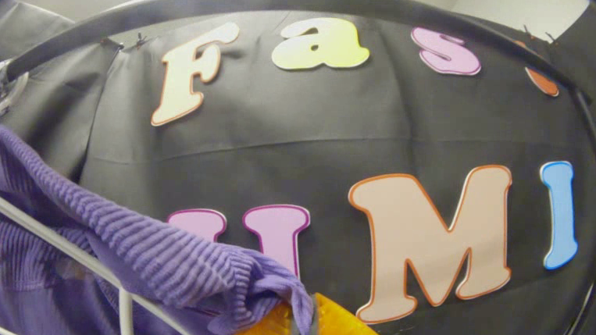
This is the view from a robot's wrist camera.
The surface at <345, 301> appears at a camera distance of 36.5 cm.
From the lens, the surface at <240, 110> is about 51.5 cm away.
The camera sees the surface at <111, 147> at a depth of 54.2 cm.
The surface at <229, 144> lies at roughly 49.1 cm from the camera.
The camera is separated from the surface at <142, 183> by 50.0 cm.
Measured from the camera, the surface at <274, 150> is 46.9 cm away.
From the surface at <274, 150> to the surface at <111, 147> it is 47.4 cm.
